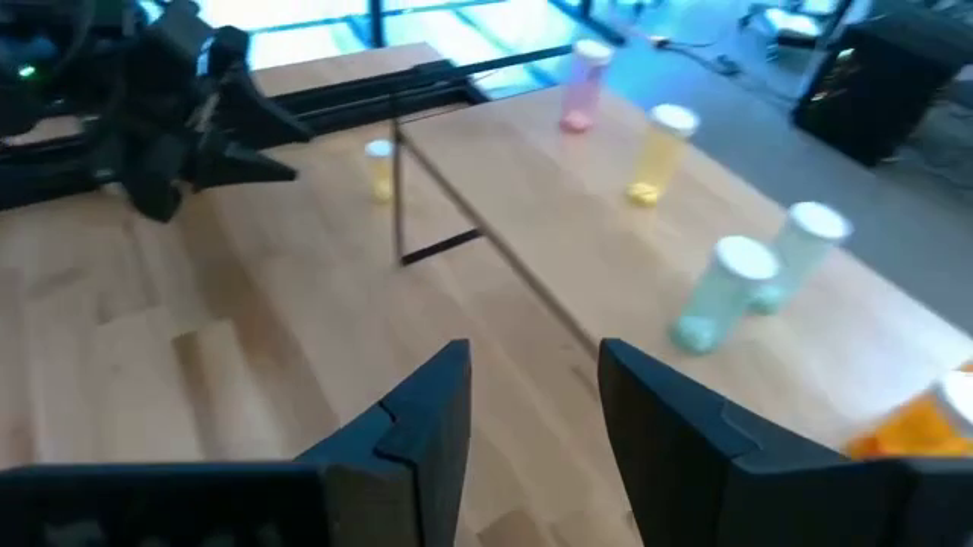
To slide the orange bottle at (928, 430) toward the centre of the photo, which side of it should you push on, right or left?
Right
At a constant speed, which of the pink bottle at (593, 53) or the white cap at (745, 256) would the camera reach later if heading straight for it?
The pink bottle
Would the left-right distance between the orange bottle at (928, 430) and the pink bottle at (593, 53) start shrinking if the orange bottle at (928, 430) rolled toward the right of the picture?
No
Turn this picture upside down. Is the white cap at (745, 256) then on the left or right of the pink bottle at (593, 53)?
Left
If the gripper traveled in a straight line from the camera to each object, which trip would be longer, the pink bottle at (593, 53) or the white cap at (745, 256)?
The pink bottle
